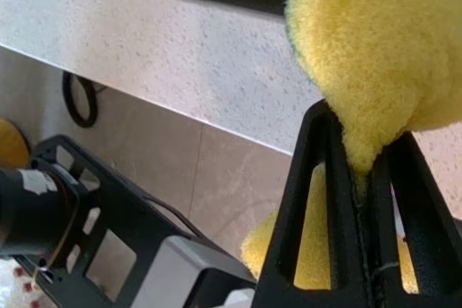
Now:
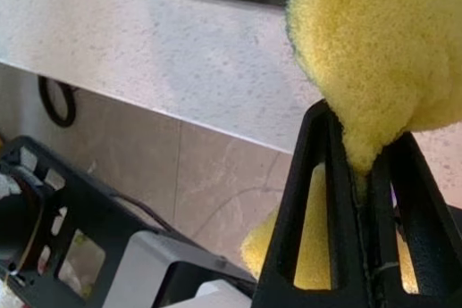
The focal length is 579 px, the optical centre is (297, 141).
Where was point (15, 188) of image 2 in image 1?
[52, 186]
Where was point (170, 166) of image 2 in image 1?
[187, 173]
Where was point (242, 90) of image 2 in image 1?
[287, 105]
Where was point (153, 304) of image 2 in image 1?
out of view
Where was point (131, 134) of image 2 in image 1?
[151, 139]
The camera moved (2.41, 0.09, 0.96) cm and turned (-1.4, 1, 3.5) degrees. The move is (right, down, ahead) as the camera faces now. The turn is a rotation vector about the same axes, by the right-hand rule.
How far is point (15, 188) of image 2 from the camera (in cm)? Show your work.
In image 1: (52, 186)
Lens distortion: small
Corrected for the turn = (52, 186) rotated by (1.4, -1, -3.5) degrees = (43, 187)
Shift in x = 43 − 15 = 28 px
Pixels from centre = 43 − 297 = -254 px
Depth = (focal length × move right − pixels from centre × move ahead) / shift = (579 × 2.41 − (-254) × 0.96) / 28 = (1395.39 − (-243.84)) / 28 = 1639.23 / 28 = 58.5 cm
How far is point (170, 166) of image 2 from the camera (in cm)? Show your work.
In image 1: (187, 173)
Lens distortion: small
Corrected for the turn = (187, 173) rotated by (1.4, -1, -3.5) degrees = (178, 166)
Shift in x = 178 − 170 = 8 px, too small to triangulate
Depth ≈ 172.1 cm
